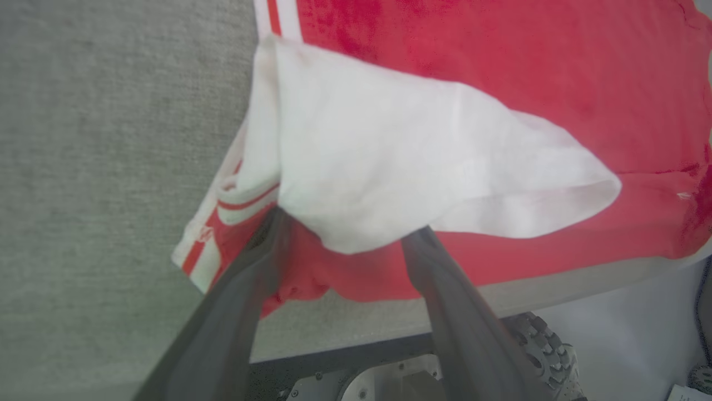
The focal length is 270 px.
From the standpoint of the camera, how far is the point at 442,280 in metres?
0.072

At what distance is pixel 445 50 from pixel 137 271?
15.9 centimetres

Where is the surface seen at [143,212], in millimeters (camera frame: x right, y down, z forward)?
(-71, 8, 90)

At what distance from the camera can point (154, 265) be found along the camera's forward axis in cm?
9.2

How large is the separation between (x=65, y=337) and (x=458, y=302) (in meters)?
0.122

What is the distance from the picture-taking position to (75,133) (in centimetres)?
8.2

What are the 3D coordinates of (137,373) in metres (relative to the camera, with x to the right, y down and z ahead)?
(-0.075, 0.064, 0.089)

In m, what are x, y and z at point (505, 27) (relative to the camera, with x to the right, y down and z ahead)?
(0.082, -0.088, 0.146)

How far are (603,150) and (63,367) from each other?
0.301 m

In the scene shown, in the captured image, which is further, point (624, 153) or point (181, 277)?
point (624, 153)

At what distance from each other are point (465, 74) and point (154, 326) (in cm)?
17.2

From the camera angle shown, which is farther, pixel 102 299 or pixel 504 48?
pixel 504 48

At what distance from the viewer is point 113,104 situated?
0.086m

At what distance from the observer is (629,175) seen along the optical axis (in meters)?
0.202

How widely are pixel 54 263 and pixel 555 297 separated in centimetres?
28.1

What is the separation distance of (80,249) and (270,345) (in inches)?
3.18

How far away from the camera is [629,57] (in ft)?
0.622

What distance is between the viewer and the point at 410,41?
0.128 metres

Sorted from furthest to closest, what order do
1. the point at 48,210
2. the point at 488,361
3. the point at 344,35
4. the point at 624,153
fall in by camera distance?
the point at 624,153
the point at 344,35
the point at 48,210
the point at 488,361

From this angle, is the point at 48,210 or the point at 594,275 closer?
the point at 48,210

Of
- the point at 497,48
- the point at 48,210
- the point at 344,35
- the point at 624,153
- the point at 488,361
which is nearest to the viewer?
the point at 488,361

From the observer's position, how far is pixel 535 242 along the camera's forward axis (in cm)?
17.3

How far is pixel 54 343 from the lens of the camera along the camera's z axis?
0.082 metres
